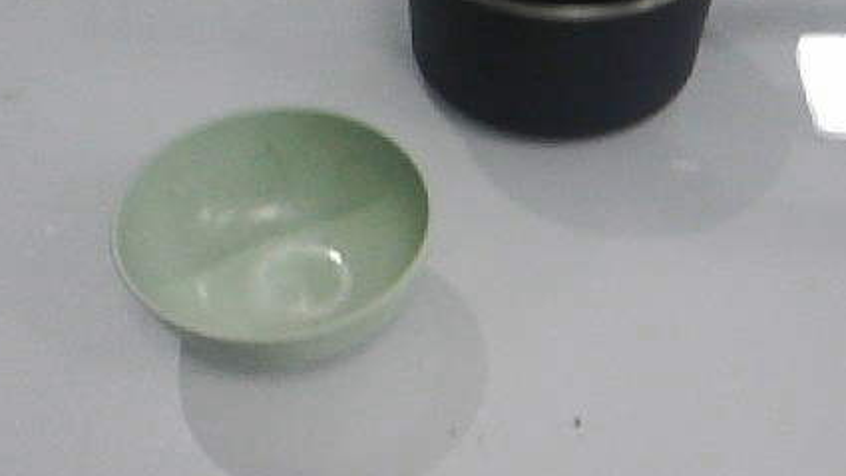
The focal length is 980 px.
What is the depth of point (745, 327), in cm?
46.1
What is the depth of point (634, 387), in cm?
44.2
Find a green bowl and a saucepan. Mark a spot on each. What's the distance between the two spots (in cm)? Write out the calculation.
Green bowl: pixel (271, 234), depth ≈ 49.0 cm
Saucepan: pixel (572, 32), depth ≈ 45.7 cm
Gap across the image ≈ 17.2 cm
Depth gap = 49.0 − 45.7 = 3.3 cm
Total distance = √(gap across the image² + depth gap²) = √(17.2² + 3.3²) = 17.5 cm
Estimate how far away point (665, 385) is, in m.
0.44
